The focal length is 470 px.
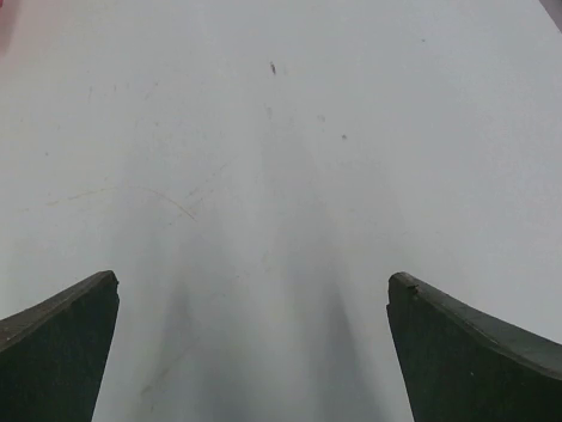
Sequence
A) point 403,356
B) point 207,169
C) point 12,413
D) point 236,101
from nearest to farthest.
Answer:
point 12,413 < point 403,356 < point 207,169 < point 236,101

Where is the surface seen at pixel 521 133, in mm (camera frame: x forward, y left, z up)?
(249, -124, 40)

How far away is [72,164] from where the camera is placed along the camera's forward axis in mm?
240

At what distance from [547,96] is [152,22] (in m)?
0.233

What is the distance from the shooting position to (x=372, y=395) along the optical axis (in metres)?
0.185

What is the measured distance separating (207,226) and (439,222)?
0.109 metres

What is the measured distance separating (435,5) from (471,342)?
0.263 metres

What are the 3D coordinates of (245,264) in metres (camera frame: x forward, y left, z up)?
(0.212, 0.016, -0.025)

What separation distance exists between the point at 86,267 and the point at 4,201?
0.061 m

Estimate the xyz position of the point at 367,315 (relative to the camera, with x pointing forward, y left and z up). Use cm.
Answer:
(20.1, -3.7, -4.5)

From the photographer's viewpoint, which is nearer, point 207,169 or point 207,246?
point 207,246

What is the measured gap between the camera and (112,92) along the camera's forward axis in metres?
0.264

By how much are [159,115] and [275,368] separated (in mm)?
149

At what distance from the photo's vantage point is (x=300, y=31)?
11.31 inches

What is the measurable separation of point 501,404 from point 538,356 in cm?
1.1

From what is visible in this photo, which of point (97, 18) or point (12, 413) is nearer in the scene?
point (12, 413)

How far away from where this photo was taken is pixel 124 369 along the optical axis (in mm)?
188

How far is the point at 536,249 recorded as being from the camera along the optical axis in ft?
0.711

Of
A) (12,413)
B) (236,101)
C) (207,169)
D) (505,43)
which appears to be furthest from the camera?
(505,43)

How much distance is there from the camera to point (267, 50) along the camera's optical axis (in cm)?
27.9

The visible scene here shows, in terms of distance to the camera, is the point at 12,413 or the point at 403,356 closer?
the point at 12,413

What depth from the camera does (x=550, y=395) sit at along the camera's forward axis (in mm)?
69

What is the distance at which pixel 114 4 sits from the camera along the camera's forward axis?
0.301 meters
